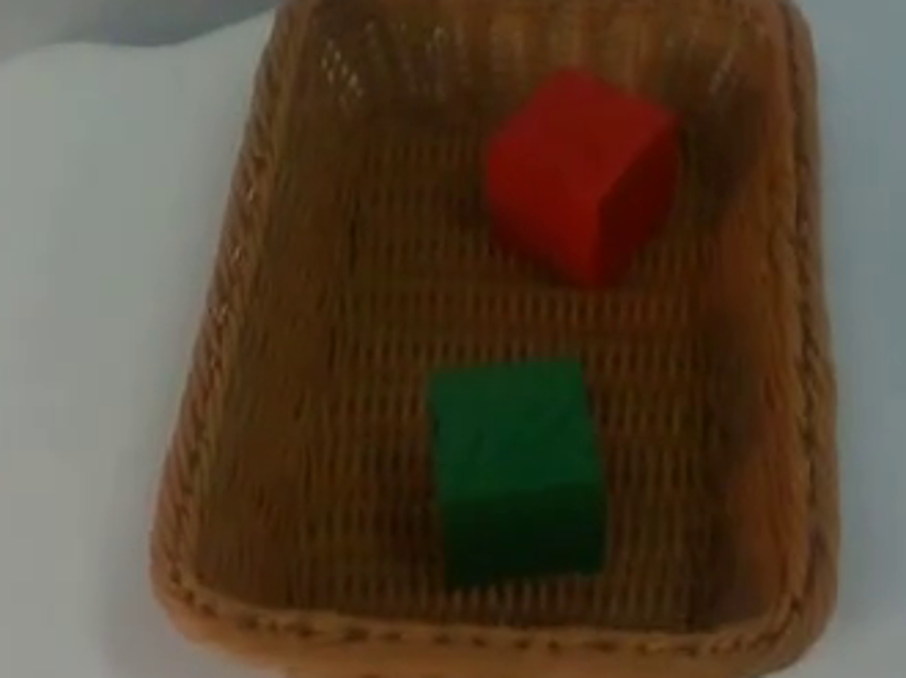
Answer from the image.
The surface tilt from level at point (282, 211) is 69°.
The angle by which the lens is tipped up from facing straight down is 39°.
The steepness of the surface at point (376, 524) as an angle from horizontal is 1°.
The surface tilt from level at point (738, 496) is 70°.
